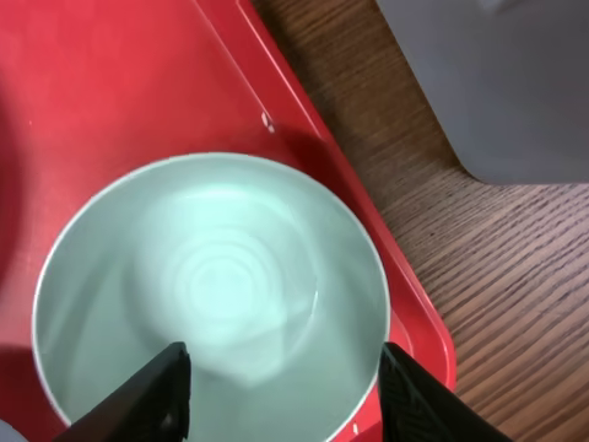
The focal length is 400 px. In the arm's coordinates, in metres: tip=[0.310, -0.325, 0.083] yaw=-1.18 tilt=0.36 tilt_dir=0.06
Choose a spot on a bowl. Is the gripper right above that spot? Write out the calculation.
Bowl: at (215, 257)
Going straight down, the gripper lands at: (264, 281)
Error right in the picture ≈ -0.021 m
Error up in the picture ≈ 0.011 m
Picture right, in the arm's axes = (cos(yaw), sin(yaw)) = (cos(-1.18), sin(-1.18)) = (0.381, -0.925)
Picture up, in the arm's axes = (-sin(yaw), cos(yaw)) = (0.925, 0.381)
Move = error right × picture right + error up × picture up = -0.021 × (0.381, -0.925) + 0.011 × (0.925, 0.381) = (0.002, 0.024) m
New position = tip + move = (0.310, -0.325) + (0.002, 0.024) = (0.312, -0.301) m
Distance to move = √(0.002² + 0.024²) = 0.024 m
Lined up (within 0.02 m)? 0.024 ≥ 0.02, so no
